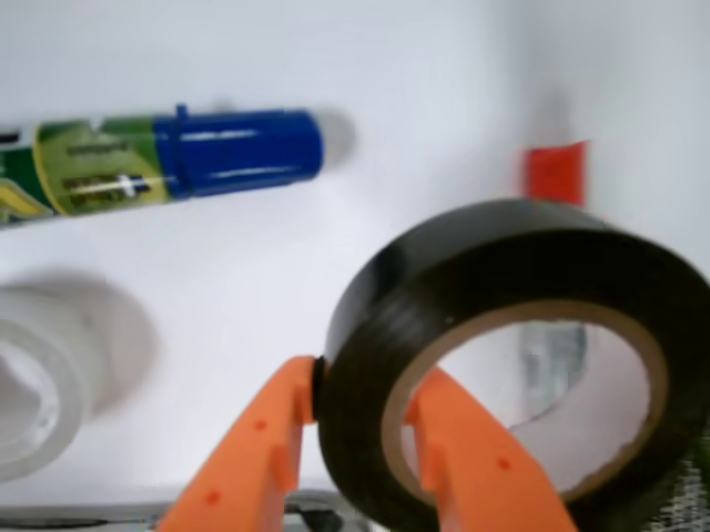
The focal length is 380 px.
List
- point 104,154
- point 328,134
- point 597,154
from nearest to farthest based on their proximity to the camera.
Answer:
point 104,154
point 328,134
point 597,154

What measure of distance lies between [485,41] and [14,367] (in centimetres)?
16.2

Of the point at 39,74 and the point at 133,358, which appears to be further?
the point at 133,358

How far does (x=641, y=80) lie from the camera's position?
132 millimetres

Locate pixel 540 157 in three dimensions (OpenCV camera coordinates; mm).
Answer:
(55, -37, 121)

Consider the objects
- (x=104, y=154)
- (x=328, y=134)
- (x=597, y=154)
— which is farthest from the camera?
(x=597, y=154)

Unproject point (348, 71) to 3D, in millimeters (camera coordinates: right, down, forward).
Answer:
(-5, -56, 105)

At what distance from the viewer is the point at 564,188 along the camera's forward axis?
0.12 metres

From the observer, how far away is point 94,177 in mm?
78

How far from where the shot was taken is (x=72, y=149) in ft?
0.25

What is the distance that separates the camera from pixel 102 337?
0.11 metres

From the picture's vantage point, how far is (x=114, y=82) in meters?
0.09

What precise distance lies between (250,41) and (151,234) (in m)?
0.06

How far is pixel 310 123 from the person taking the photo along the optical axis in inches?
3.76

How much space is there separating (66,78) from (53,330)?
60 mm

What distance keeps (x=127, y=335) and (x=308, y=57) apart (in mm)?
92

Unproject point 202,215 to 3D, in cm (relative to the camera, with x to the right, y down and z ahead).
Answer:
(-4.6, -1.6, 10.5)

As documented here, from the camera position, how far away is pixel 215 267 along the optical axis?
0.11 meters

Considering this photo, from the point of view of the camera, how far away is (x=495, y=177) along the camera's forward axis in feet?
0.41

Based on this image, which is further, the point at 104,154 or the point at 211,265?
the point at 211,265

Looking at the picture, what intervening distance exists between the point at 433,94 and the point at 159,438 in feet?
0.44
